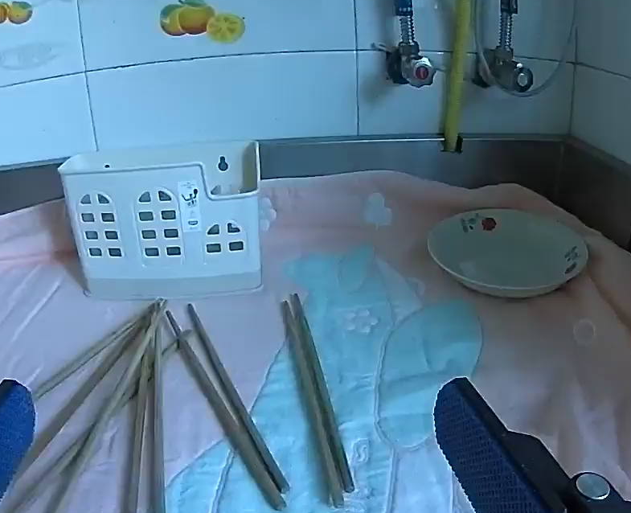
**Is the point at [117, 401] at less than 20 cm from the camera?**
no

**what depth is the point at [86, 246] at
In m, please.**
0.462 m

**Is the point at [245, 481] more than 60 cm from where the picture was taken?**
no

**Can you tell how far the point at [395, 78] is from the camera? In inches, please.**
22.7 in

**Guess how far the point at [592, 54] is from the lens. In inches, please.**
21.9 in

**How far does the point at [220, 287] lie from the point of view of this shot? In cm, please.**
49.2 cm

